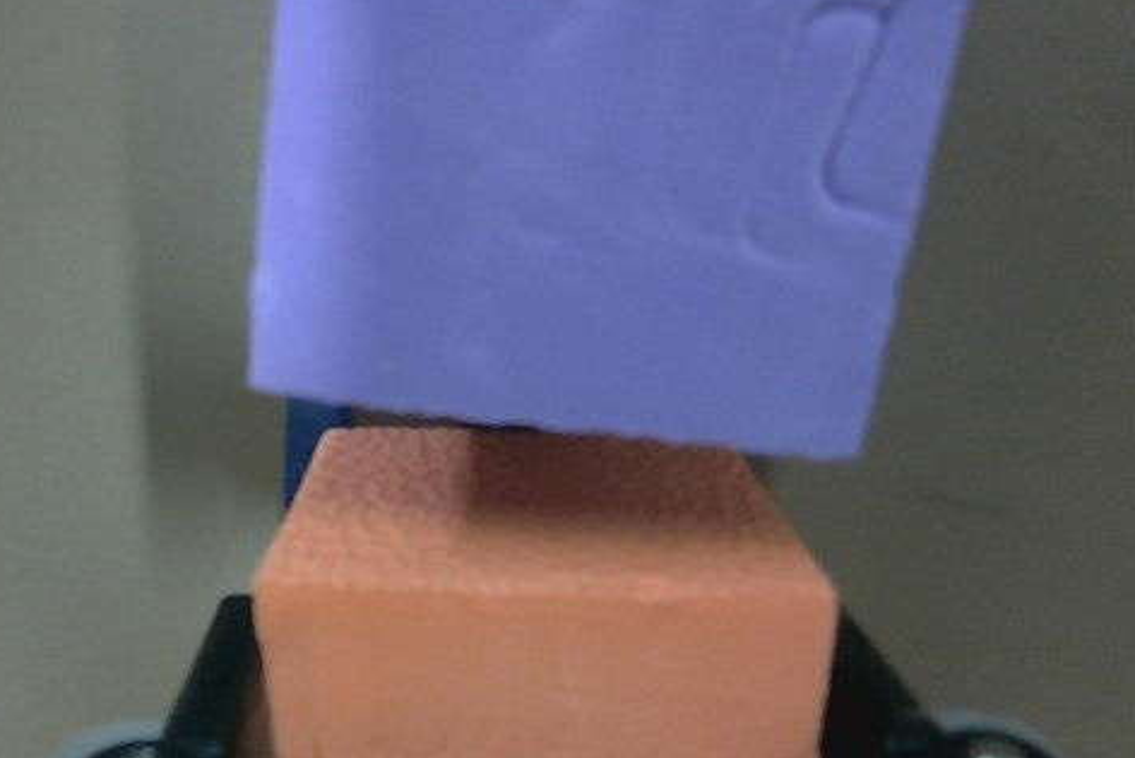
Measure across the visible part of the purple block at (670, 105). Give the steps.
True size ≈ 5.5 cm
Edges: (276, 67), (936, 131)
Size in pixels = √((936 − 276)² + (131 − 67)²) = 663 px
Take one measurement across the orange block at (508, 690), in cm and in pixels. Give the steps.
True size ≈ 5.7 cm
Edges: (270, 690), (826, 690)
Size in pixels = 826 − 270 = 556 px
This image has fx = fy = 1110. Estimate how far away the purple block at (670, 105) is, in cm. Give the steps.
Distance = focal length × true size ÷ size in pixels = 1110 × 5.5 ÷ 663 = 9.2 cm
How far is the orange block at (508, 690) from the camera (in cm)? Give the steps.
Distance = focal length × true size ÷ size in pixels = 1110 × 5.7 ÷ 556 = 11.4 cm
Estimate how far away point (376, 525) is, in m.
0.127
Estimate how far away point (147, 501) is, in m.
0.193
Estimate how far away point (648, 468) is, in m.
0.144
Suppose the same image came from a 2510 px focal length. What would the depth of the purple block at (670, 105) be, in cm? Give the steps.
Distance = focal length × true size ÷ size in pixels = 2510 × 5.5 ÷ 663 = 20.8 cm
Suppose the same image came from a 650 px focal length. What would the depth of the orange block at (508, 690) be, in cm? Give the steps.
Distance = focal length × true size ÷ size in pixels = 650 × 5.7 ÷ 556 = 6.7 cm
